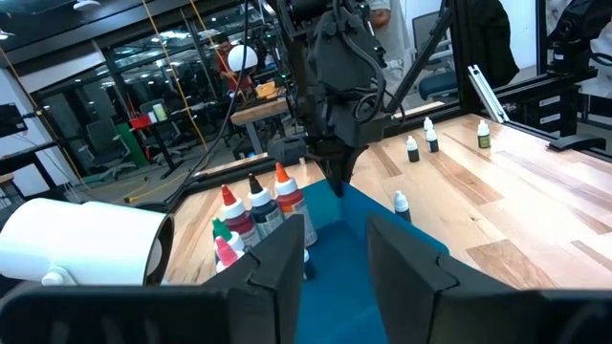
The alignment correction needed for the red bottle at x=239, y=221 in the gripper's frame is 3.7 in to the left and 4.9 in down.
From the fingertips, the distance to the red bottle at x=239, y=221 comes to 11.0 in.
